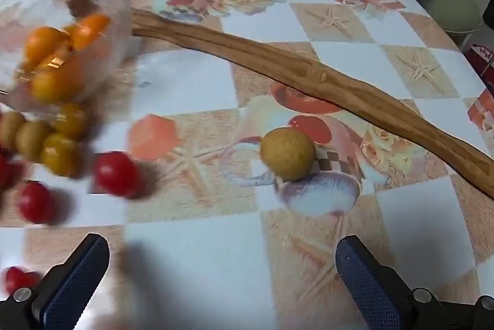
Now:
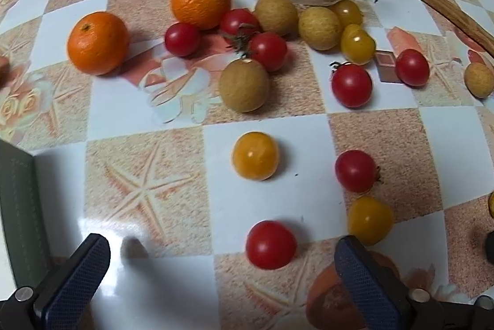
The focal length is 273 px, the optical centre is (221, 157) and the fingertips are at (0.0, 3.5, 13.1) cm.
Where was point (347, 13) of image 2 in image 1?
[62, 121]
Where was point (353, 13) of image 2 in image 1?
[69, 118]
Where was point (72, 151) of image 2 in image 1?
out of view
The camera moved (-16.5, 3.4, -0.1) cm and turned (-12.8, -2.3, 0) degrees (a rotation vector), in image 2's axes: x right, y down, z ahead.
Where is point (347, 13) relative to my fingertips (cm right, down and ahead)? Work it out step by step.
Match in image 1: (62, 121)
Lens distortion: too large to triangulate
Depth ≈ 13.7 cm
Right of the camera ≈ 7.7 cm
Down from the camera ≈ -8.7 cm
Offset = (right, down, depth) − fingertips = (7.7, -8.7, 13.7) − (0.0, 3.5, 13.1) = (7.7, -12.2, 0.6) cm
Between the fingers? no
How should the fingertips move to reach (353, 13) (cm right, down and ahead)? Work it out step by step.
Match in image 1: (69, 118)
Lens distortion: too large to triangulate
Depth ≈ 13.6 cm
Right of the camera ≈ 8.1 cm
Down from the camera ≈ -8.8 cm
Offset = (right, down, depth) − fingertips = (8.1, -8.8, 13.6) − (0.0, 3.5, 13.1) = (8.1, -12.3, 0.5) cm
Between the fingers? no
